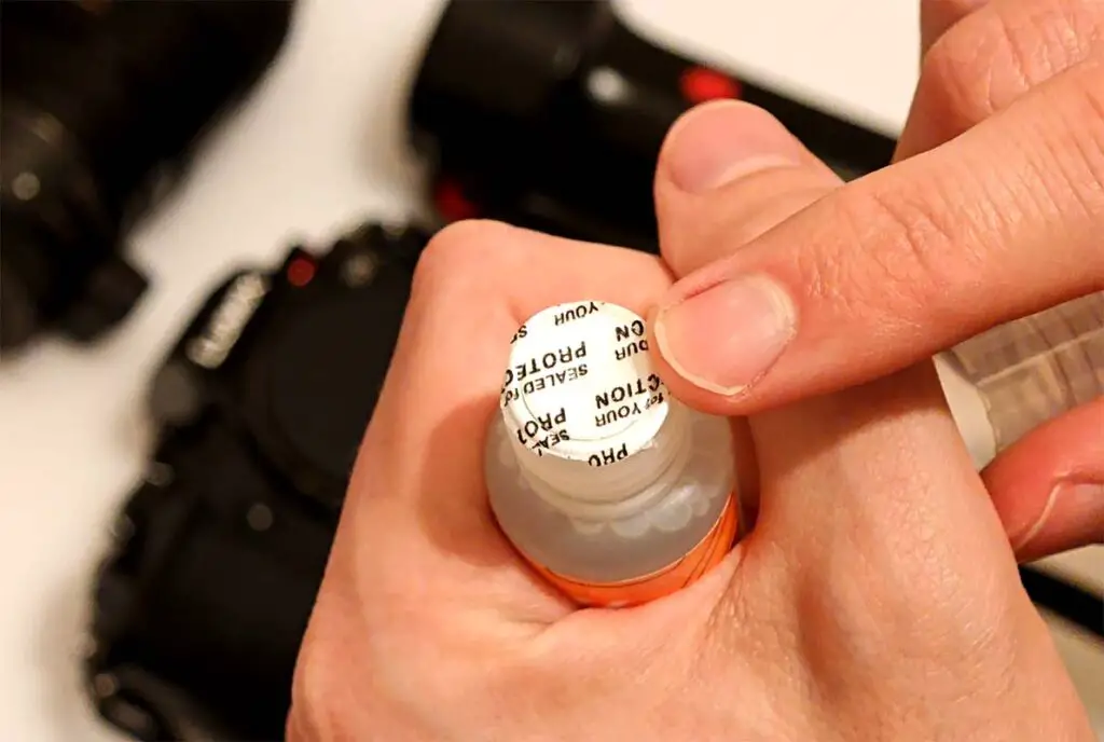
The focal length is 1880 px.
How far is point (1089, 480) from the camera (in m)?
0.260
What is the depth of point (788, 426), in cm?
23.1
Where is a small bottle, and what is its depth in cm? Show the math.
Pixel: (605, 462)
Endpoints: (541, 312), (664, 594)
Apparent size = √((664 − 541)² + (594 − 312)²) = 308 px
Actual size ≈ 3.5 cm
Depth = focal length × actual size / apparent size = 1880 × 3.5 / 308 = 21.4 cm
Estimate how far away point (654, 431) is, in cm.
20.5
